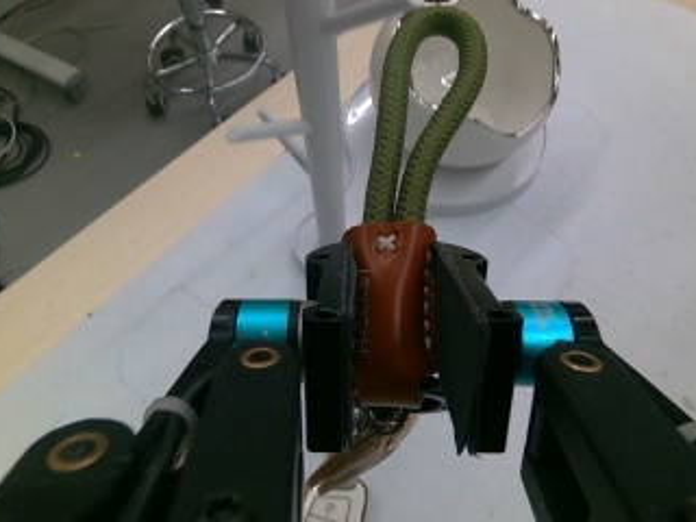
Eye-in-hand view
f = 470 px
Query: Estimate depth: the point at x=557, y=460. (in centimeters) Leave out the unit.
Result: 7.0
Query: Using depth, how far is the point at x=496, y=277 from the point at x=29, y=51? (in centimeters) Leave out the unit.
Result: 161.5
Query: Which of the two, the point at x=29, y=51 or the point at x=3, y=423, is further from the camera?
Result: point at x=29, y=51
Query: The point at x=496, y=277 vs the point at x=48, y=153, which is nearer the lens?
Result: point at x=496, y=277
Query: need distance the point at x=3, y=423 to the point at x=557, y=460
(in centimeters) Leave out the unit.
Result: 35.0
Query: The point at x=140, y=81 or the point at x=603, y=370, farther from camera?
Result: point at x=140, y=81
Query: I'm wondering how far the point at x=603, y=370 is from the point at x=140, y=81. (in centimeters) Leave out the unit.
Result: 158.8
